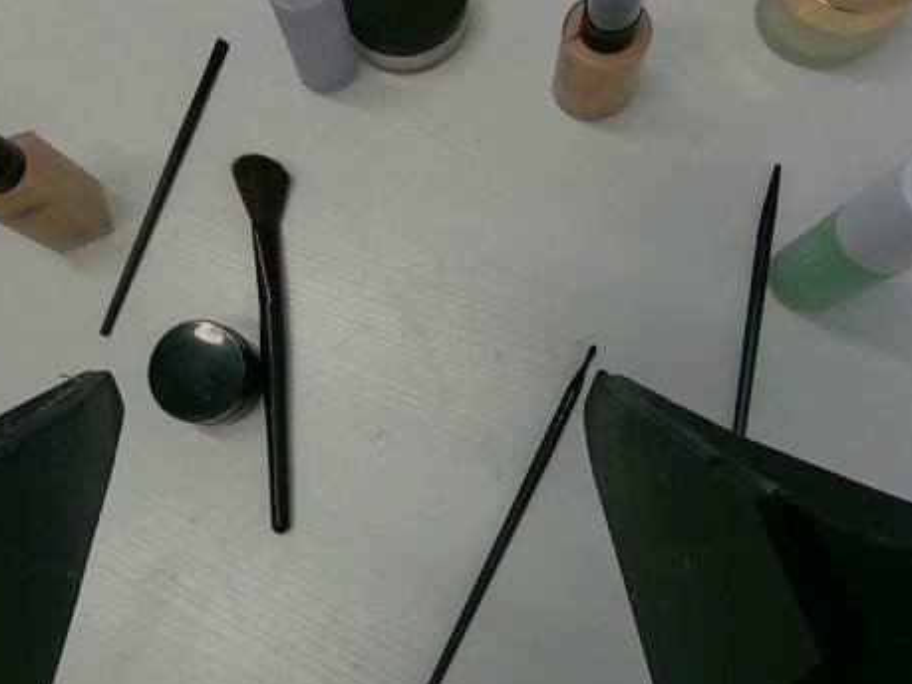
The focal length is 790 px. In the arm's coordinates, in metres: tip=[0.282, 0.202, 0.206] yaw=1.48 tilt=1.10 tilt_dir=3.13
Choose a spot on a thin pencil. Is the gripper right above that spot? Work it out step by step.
Thin pencil: pixel (497, 559)
Going straight down, the gripper lands at: (427, 436)
Gap right in the picture ~ 0.029 m
Gap up in the picture ~ -0.052 m
Picture right, in the arm's axes = (cos(yaw), sin(yaw)) = (cos(1.48), sin(1.48)) = (0.091, 0.996)
Picture up, in the arm's axes = (-sin(yaw), cos(yaw)) = (-0.996, 0.091)
Move = gap right * picture right + gap up * picture up = 0.029 * (0.091, 0.996) + (-0.052) * (-0.996, 0.091) = (0.054, 0.024) m
Target = tip + move = (0.282, 0.202) + (0.054, 0.024) = (0.336, 0.226) m
Length of the move = sqrt(0.054**2 + 0.024**2) = 0.059 m
Lined up (within 0.02 m)? 0.059 >= 0.02, so no
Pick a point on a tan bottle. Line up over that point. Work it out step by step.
Tan bottle: pixel (32, 191)
Going straight down, the gripper lands at: (427, 436)
Gap right in the picture ~ -0.163 m
Gap up in the picture ~ 0.101 m
Picture right, in the arm's axes = (cos(yaw), sin(yaw)) = (cos(1.48), sin(1.48)) = (0.091, 0.996)
Picture up, in the arm's axes = (-sin(yaw), cos(yaw)) = (-0.996, 0.091)
Move = gap right * picture right + gap up * picture up = -0.163 * (0.091, 0.996) + 0.101 * (-0.996, 0.091) = (-0.115, -0.153) m
Target = tip + move = (0.282, 0.202) + (-0.115, -0.153) = (0.167, 0.049) m
Length of the move = sqrt((-0.115)**2 + (-0.153)**2) = 0.191 m
Lined up before moving (within 0.02 m)? 0.191 >= 0.02, so no
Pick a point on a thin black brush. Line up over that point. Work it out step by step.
Thin black brush: pixel (263, 181)
Going straight down, the gripper lands at: (427, 436)
Gap right in the picture ~ -0.074 m
Gap up in the picture ~ 0.118 m
Picture right, in the arm's axes = (cos(yaw), sin(yaw)) = (cos(1.48), sin(1.48)) = (0.091, 0.996)
Picture up, in the arm's axes = (-sin(yaw), cos(yaw)) = (-0.996, 0.091)
Move = gap right * picture right + gap up * picture up = -0.074 * (0.091, 0.996) + 0.118 * (-0.996, 0.091) = (-0.124, -0.063) m
Target = tip + move = (0.282, 0.202) + (-0.124, -0.063) = (0.158, 0.139) m
Length of the move = sqrt((-0.124)**2 + (-0.063)**2) = 0.139 m
Lined up before moving (within 0.02 m)? 0.139 >= 0.02, so no
